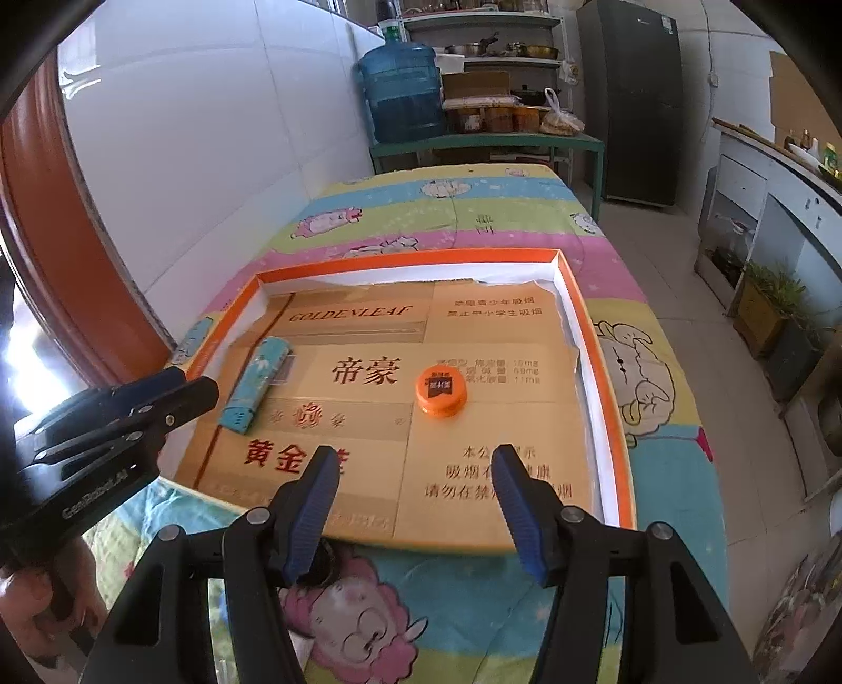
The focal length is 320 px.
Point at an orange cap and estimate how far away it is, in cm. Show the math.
Location: (440, 388)
Endpoints: (437, 365), (444, 416)
Span in the image = sqrt((444 - 437)**2 + (416 - 365)**2) = 51 px
Physical span ~ 3.2 cm
Depth = focal length * physical span / span in the image = 320 * 3.2 / 51 = 20.1 cm
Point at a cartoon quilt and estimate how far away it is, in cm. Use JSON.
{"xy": [399, 616], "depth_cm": 11.9}
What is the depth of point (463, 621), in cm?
11.4
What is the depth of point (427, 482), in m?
0.165
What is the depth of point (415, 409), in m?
0.194
